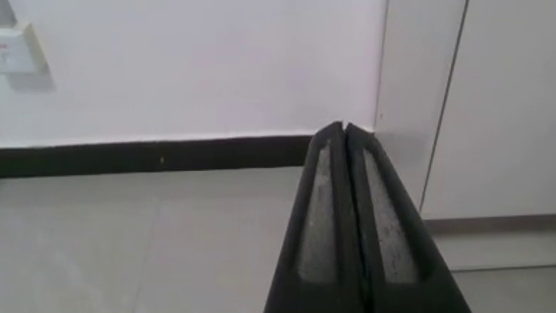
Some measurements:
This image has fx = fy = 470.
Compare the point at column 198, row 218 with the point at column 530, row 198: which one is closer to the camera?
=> point at column 530, row 198
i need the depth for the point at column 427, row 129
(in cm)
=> 40.1
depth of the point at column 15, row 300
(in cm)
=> 54.3
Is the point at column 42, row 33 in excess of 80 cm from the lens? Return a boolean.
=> false
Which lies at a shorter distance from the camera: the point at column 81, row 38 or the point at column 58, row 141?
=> point at column 81, row 38
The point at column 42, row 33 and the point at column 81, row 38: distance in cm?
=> 4.1
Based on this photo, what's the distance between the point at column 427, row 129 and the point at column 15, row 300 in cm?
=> 48.8
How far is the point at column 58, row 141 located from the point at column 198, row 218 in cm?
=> 21.3
